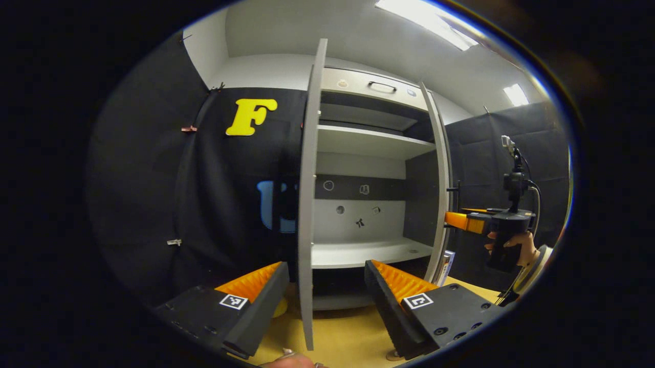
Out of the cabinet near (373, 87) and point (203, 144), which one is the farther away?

Point (203, 144) is deeper.

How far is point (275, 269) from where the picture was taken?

I'd estimate 5.0 inches.

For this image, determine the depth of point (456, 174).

46.3 inches, roughly.

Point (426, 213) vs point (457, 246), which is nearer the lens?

Going with point (426, 213).

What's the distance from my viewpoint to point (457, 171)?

Depth: 45.7 inches.

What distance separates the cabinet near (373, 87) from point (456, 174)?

I'd say 50.3 inches.

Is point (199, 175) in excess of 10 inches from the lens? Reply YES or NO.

YES

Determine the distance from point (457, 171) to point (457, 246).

Approximately 30.7 inches.

